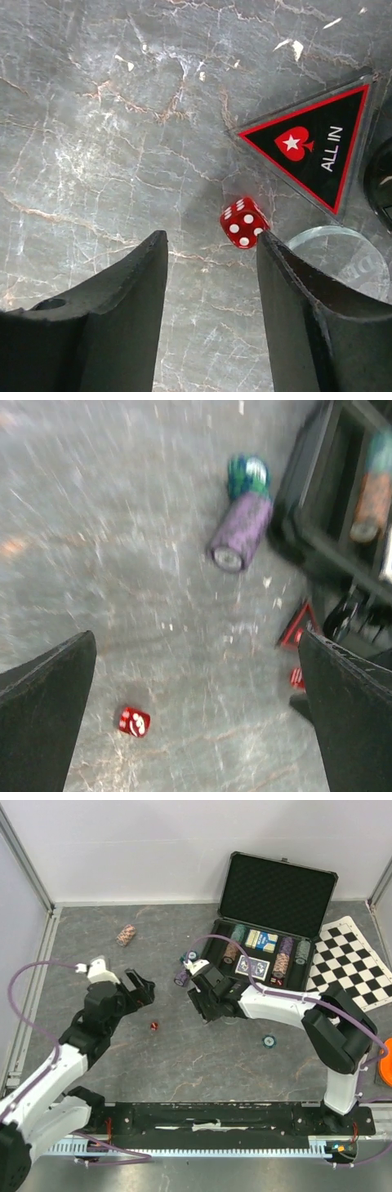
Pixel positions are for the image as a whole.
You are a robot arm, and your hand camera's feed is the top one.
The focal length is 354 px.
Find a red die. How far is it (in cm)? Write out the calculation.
Pixel: (244, 222)
Edge pixels: (227, 235), (262, 213)
Apparent span = √((262 − 227)² + (235 − 213)²) = 41 px
Real span ≈ 1.9 cm
Depth = focal length × real span / apparent span = 354 × 1.9 / 41 = 16.4 cm
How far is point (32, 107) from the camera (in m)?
0.16
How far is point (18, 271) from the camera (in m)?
0.18
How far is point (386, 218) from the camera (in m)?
0.15
